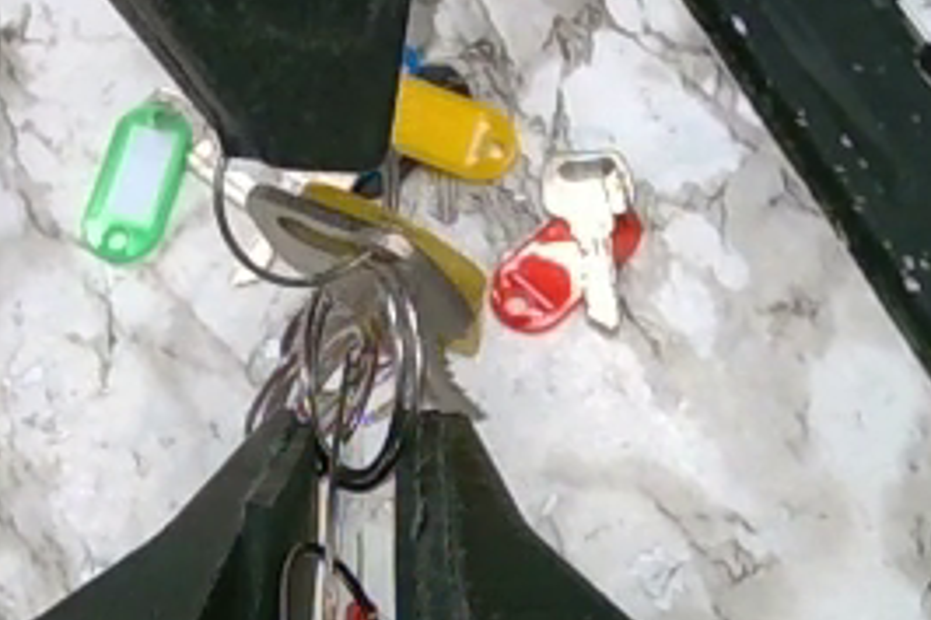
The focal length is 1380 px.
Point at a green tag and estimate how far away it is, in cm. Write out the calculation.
Position in the image: (131, 201)
Edges: (112, 261), (164, 105)
Size in pixels = √((164 - 112)² + (261 - 105)²) = 164 px
Physical size ≈ 4.8 cm
Distance = focal length · physical size / size in pixels = 1380 · 4.8 / 164 = 40.4 cm
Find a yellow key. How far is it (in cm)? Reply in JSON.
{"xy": [460, 134], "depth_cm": 38.0}
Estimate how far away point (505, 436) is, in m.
0.349
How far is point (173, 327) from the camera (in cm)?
36.6
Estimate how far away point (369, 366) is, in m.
0.155
